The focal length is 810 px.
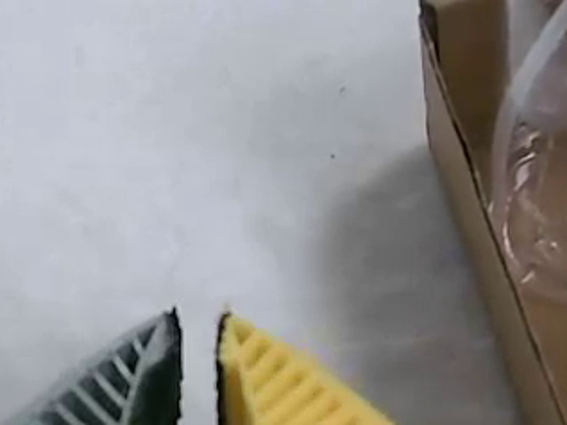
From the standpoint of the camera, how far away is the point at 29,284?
0.21 metres

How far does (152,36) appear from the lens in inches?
9.46

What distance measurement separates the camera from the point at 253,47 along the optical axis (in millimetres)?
232

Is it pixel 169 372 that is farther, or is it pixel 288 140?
pixel 288 140

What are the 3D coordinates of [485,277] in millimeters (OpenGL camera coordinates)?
(40, -13, -163)

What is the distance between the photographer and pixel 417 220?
0.20 meters

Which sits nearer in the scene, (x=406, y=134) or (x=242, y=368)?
(x=242, y=368)

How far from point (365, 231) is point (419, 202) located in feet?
0.05

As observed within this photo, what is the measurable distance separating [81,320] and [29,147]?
0.192ft

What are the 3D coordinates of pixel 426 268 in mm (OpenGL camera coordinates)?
(33, -13, -191)

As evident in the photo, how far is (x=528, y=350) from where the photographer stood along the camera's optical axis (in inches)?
5.37

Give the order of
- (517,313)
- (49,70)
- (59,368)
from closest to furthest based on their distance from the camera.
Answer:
1. (517,313)
2. (59,368)
3. (49,70)

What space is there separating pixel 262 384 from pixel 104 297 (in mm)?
95

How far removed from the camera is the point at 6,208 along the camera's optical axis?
0.22m

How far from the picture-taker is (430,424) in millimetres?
175

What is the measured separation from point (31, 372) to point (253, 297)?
0.06 m

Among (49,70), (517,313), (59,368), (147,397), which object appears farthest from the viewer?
(49,70)

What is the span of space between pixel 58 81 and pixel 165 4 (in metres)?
0.04

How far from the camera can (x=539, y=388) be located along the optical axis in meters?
0.14

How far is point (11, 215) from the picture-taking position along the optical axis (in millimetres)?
218

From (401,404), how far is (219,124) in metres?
0.09

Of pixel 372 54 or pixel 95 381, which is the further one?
pixel 372 54

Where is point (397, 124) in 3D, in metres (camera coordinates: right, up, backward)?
(0.030, 0.023, -0.211)
